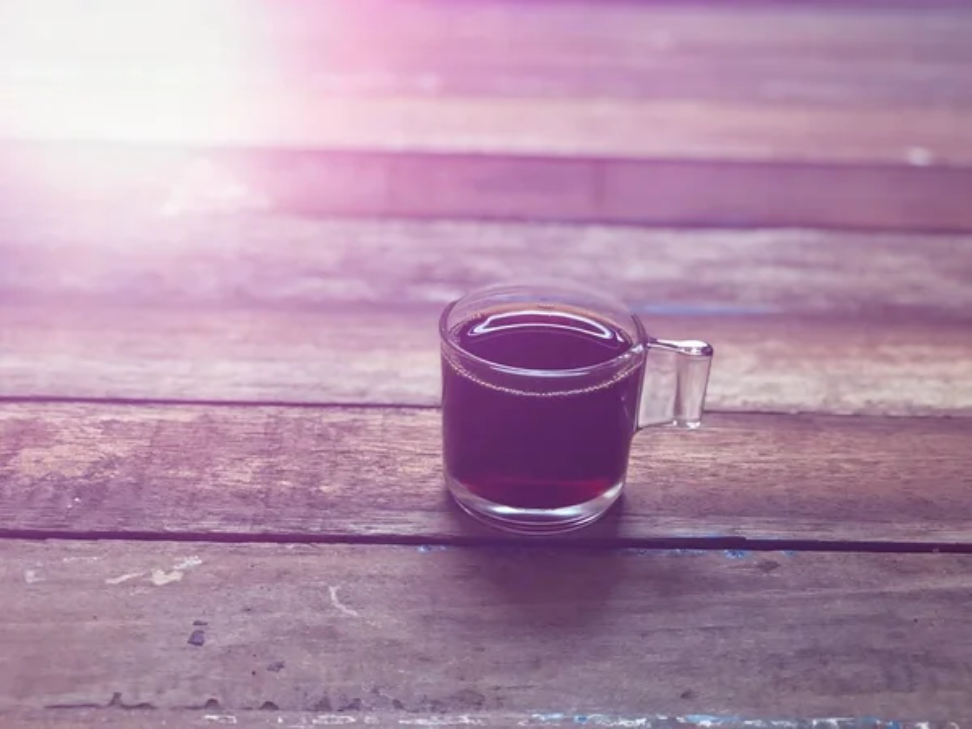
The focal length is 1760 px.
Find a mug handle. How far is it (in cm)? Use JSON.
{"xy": [674, 383], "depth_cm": 65.7}
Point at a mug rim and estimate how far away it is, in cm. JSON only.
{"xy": [541, 371], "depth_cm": 60.8}
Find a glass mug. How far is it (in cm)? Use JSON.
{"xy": [553, 402], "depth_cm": 61.4}
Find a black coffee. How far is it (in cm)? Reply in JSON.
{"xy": [535, 423], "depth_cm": 61.6}
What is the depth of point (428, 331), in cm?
78.3
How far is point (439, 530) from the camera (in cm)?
63.2
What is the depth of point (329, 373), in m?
0.737
